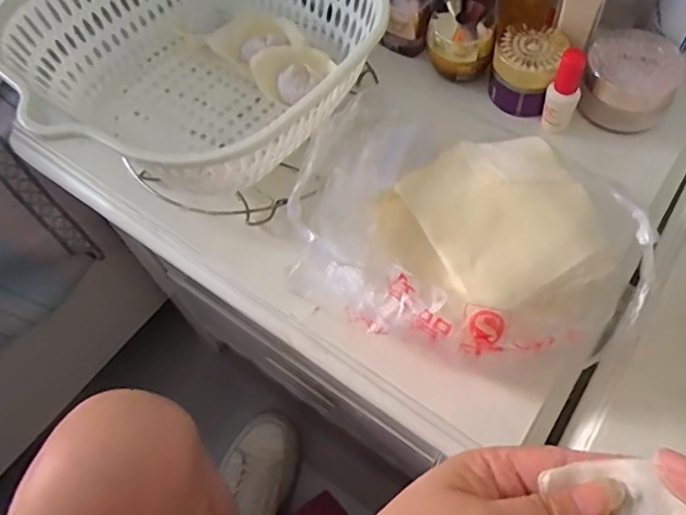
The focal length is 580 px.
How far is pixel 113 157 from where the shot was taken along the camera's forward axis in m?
0.427

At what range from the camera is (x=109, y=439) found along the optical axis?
1.199ft

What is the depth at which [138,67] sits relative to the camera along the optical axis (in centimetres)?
45.5

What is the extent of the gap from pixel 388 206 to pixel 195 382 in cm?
62.3

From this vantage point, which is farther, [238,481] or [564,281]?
[238,481]

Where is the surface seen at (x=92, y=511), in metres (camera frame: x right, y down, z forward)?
(-0.140, 0.143, 0.355)

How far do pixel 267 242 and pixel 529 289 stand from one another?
18.2 centimetres

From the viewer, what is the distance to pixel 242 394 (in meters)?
0.914

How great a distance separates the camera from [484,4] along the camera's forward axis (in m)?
0.443

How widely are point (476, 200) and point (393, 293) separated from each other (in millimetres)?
72

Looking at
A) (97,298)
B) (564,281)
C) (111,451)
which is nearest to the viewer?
(564,281)

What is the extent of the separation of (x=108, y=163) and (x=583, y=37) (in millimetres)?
362

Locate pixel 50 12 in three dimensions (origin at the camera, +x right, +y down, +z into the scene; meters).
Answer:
(-0.192, -0.163, 0.398)

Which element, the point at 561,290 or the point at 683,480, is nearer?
the point at 683,480

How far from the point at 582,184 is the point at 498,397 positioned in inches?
5.27

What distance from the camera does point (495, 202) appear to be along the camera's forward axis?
32.5cm

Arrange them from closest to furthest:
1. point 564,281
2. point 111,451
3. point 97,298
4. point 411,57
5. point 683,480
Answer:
point 683,480
point 564,281
point 111,451
point 411,57
point 97,298

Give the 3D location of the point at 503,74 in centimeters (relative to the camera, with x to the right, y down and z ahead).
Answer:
(11.9, -13.5, 40.8)

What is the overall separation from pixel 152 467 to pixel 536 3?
422mm

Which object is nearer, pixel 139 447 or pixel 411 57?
pixel 139 447

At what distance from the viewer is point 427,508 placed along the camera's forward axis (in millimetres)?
218

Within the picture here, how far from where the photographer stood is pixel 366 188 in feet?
1.154

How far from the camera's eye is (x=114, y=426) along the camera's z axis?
36.8 cm
